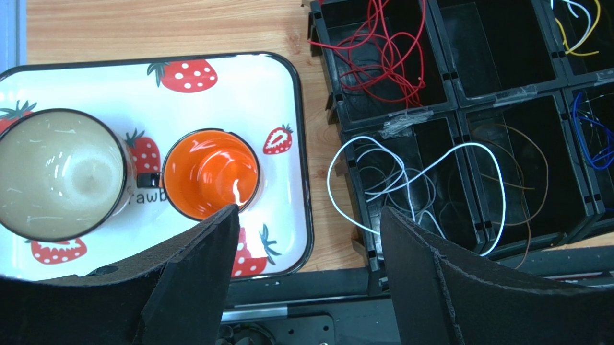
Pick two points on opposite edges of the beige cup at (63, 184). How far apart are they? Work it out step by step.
Real size: about 12.8 cm
Edge pixels: (63, 109), (63, 240)
Apparent size = 240 - 109 = 131 px
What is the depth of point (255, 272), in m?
0.359
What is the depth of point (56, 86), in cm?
36.3
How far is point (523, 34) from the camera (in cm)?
33.9
